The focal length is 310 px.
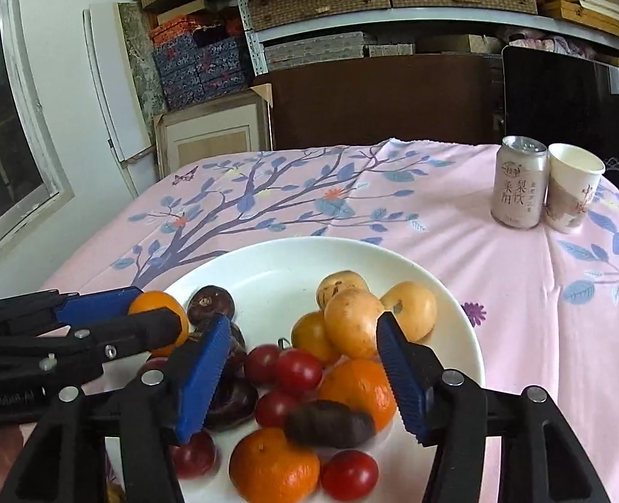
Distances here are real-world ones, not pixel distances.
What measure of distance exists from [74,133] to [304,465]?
1.45m

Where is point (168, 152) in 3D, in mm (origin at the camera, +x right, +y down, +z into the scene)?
(-679, -474, 1306)

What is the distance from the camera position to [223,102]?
1126 mm

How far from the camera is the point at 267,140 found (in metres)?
1.12

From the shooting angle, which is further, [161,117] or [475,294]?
[161,117]

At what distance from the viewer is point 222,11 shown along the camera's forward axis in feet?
4.11

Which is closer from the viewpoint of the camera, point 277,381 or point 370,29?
point 277,381

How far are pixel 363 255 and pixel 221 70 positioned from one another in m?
1.31

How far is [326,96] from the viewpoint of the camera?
1020 millimetres

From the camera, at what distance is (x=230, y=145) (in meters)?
1.19

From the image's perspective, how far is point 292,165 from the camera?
503 millimetres

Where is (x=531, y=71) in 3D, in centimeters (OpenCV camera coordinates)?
(69.7, -55.0, 63.1)

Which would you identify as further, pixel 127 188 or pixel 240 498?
pixel 127 188

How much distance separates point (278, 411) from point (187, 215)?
37.0 centimetres

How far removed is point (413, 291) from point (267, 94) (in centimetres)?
109.0

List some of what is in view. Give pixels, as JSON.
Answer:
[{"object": "large orange", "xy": [156, 305]}]

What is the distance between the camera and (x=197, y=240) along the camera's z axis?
37.7 cm

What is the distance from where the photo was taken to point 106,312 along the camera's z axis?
0.15 metres
